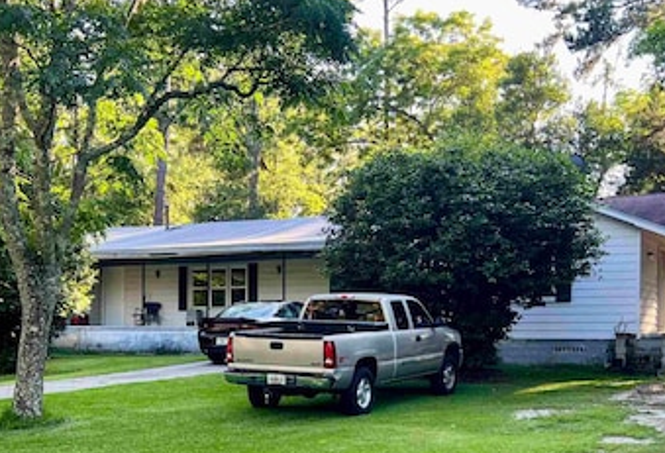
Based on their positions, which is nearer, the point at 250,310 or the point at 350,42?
the point at 350,42

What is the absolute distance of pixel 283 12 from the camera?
10.1 meters

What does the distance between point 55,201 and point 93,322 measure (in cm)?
1380

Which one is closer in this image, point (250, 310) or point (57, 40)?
point (57, 40)

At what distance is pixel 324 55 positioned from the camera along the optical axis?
10.5 metres

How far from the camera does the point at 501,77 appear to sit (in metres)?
34.8

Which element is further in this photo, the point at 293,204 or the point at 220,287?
the point at 293,204

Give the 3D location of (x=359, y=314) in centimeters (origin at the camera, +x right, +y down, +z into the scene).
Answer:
(39, 131, 1255)

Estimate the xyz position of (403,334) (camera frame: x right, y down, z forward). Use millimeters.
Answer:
(1012, 1574, 12400)

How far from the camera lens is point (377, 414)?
450 inches

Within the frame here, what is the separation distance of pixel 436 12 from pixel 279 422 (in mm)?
26305

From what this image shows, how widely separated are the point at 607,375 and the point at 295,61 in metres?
9.92

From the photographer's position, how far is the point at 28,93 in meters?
10.9

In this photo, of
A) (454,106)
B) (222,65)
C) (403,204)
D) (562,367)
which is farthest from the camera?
(454,106)

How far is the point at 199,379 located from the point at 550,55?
24.5 meters

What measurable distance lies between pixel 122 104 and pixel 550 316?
1149cm

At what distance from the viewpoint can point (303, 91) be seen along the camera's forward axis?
10.8 meters

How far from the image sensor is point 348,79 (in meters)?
11.6

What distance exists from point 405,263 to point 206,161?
1244 inches

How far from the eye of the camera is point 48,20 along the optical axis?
872cm

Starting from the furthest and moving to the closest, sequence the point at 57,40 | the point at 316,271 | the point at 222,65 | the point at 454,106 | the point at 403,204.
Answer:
1. the point at 454,106
2. the point at 316,271
3. the point at 403,204
4. the point at 222,65
5. the point at 57,40

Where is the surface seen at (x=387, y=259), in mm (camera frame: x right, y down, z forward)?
(935, 584, 14818)

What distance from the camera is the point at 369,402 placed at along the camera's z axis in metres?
11.6
